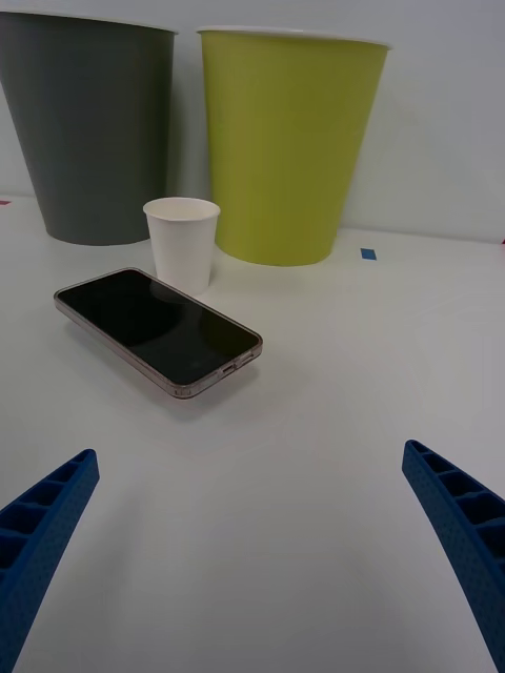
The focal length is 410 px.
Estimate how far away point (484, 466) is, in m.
0.26
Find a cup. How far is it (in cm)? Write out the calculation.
Location: (180, 242)
Opposite edges: (150, 241), (214, 250)
Apparent size = √((214 - 150)² + (250 - 241)²) = 65 px
Actual size ≈ 6.1 cm
Depth = focal length · actual size / apparent size = 410 · 6.1 / 65 = 38.5 cm
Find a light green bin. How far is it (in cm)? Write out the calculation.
Location: (284, 148)
Opposite edges: (271, 265), (294, 34)
Apparent size = √((294 - 271)² + (265 - 34)²) = 232 px
Actual size ≈ 22.7 cm
Depth = focal length · actual size / apparent size = 410 · 22.7 / 232 = 40.1 cm
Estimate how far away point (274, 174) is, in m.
0.43
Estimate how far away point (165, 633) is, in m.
0.17
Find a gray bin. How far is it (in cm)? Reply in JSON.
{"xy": [89, 127], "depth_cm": 43.2}
